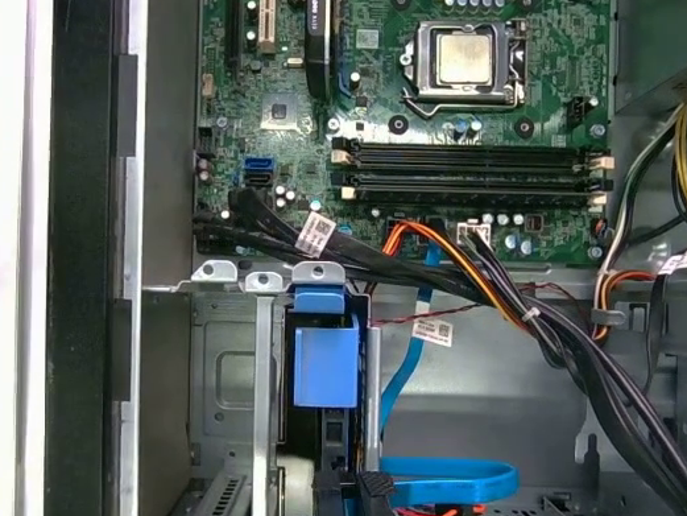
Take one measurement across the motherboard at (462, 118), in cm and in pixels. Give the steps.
Physical size ≈ 24.7 cm
Endpoints: (198, 118), (607, 118)
Size in pixels = 607 − 198 = 409 px
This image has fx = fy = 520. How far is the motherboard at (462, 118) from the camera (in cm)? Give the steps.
Depth = focal length × physical size ÷ size in pixels = 520 × 24.7 ÷ 409 = 31.4 cm
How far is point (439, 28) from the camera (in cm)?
31.0
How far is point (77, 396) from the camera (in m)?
0.158
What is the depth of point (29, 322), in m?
0.338
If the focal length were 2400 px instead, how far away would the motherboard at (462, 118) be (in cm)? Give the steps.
Depth = focal length × physical size ÷ size in pixels = 2400 × 24.7 ÷ 409 = 144.9 cm
